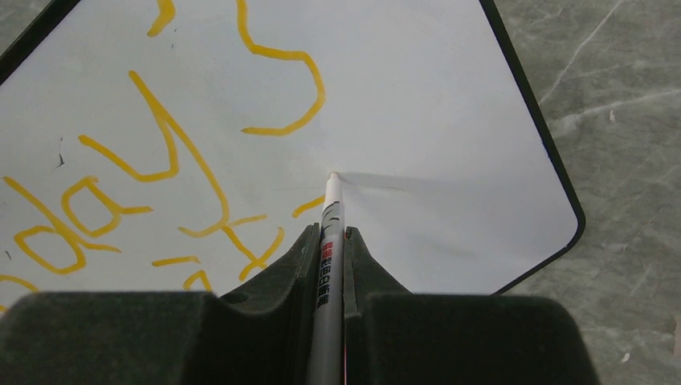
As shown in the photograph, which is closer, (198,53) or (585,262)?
(198,53)

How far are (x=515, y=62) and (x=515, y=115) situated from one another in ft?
0.096

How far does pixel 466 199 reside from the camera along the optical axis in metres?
0.215

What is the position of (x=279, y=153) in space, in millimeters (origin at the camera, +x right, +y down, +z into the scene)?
(-37, -21, 192)

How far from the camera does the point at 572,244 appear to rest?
0.248m

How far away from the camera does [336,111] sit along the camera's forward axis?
0.186 metres

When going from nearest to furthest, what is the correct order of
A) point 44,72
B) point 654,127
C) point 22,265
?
point 44,72
point 22,265
point 654,127

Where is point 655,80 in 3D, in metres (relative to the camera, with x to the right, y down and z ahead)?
(0.238, -0.085, 0.265)

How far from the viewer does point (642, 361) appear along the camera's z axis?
0.261m

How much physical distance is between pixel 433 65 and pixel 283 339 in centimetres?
16.1

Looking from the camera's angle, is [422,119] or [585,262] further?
[585,262]

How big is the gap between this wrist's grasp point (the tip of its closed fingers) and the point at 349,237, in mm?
21

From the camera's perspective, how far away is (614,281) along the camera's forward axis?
0.267 m

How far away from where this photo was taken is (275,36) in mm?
168

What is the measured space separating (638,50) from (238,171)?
1.026 ft

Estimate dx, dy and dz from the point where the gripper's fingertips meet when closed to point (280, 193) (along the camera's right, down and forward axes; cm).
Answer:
(-3.3, -1.7, 5.3)

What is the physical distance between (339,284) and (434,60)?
130 mm

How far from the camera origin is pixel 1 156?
0.178m

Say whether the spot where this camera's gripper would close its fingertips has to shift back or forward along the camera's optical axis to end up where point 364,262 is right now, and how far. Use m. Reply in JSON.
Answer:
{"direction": "back", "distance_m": 0.048}

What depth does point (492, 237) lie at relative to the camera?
0.753 feet

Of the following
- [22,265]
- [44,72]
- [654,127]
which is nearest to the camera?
[44,72]

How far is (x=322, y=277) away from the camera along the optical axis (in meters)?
0.108

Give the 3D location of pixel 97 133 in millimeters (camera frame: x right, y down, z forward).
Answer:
(-129, -30, 179)

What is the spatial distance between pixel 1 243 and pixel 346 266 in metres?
0.219

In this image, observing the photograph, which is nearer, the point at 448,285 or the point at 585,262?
the point at 448,285

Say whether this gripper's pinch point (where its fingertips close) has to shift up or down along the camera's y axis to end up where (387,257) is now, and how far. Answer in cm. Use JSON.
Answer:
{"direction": "down", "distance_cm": 2.5}

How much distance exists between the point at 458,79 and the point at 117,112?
177 millimetres
